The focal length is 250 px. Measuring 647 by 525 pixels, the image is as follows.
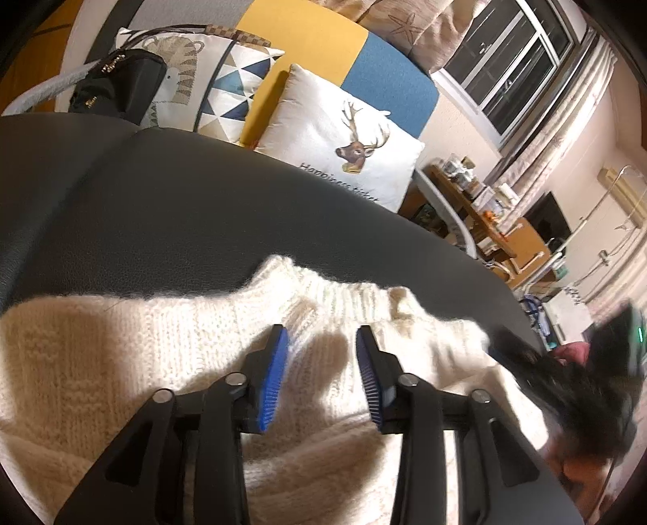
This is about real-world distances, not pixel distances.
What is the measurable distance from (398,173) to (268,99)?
46.9 centimetres

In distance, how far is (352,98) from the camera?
58.9cm

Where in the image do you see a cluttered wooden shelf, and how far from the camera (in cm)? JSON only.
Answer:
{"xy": [485, 210], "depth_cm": 107.4}

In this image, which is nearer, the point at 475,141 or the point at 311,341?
the point at 311,341

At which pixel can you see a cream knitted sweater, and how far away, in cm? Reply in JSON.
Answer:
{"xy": [121, 364], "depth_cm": 6.9}

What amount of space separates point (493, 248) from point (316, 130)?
1292 mm

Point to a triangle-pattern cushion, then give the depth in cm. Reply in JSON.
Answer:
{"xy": [227, 89], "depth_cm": 45.2}

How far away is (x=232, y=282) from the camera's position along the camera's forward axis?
136 millimetres

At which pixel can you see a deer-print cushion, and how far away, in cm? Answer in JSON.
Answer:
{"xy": [340, 137], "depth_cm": 60.3}

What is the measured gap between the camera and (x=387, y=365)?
8.7cm

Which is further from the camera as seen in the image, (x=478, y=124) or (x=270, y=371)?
(x=478, y=124)

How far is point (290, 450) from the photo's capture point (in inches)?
3.37

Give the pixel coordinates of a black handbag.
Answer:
(117, 85)

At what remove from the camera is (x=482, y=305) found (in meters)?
0.319

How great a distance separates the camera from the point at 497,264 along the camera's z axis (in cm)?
117.4

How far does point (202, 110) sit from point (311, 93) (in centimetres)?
28.6

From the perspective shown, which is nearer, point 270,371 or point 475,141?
point 270,371

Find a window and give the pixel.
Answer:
(514, 61)

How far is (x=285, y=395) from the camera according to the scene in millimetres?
103

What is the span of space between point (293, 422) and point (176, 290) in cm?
8.7

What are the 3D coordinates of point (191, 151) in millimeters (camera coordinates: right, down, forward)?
(-122, -114, 196)

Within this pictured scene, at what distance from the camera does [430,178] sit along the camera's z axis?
1246 mm

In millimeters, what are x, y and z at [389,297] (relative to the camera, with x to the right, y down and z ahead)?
(57, 22, 194)
